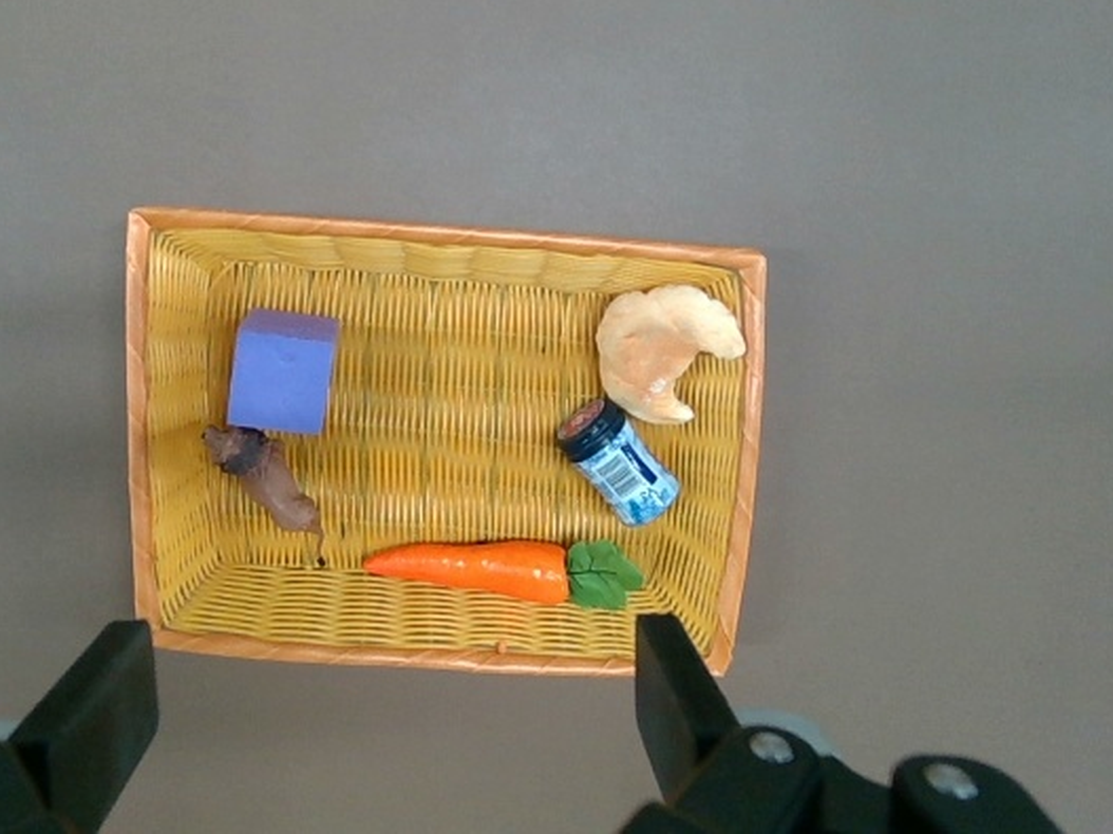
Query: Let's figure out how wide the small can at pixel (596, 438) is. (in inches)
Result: 1.7
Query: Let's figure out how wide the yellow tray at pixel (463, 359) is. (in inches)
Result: 15.6
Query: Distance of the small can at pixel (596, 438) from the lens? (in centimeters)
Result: 53.5
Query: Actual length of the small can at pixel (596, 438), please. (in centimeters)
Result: 8.7
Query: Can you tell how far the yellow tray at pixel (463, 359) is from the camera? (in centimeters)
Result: 56.8
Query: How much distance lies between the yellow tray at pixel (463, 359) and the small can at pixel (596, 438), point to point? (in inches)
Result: 4.1
